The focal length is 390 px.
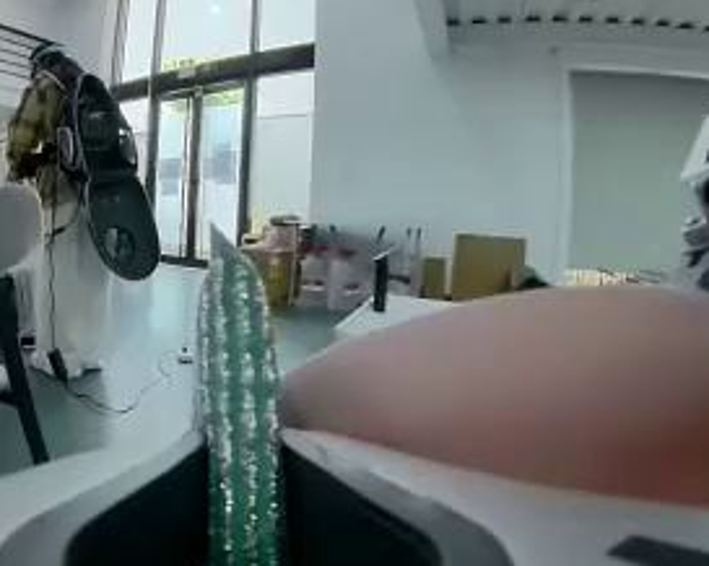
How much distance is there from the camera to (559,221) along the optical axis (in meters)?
3.460

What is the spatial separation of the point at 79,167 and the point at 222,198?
137.53 inches

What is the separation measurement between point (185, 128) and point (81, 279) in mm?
3874

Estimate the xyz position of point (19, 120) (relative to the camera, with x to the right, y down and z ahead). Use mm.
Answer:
(-1275, -629, 1070)

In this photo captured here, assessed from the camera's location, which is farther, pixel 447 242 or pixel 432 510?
pixel 447 242

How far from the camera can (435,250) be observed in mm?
3723

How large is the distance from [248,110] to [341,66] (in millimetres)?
1319

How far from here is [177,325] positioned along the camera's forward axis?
2.435 meters

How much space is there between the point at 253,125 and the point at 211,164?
758 mm

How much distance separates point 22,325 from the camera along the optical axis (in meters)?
0.508

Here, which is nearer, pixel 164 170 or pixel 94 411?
pixel 94 411

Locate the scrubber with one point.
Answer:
[248, 489]

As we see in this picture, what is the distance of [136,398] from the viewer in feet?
4.647

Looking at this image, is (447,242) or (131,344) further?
(447,242)

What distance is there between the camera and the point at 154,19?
4366 millimetres

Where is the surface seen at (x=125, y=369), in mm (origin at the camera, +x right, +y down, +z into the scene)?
(-1060, 447, 1642)

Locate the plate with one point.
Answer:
[528, 395]

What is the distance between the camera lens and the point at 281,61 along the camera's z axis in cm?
404.2

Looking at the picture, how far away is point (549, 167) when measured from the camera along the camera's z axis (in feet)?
11.192
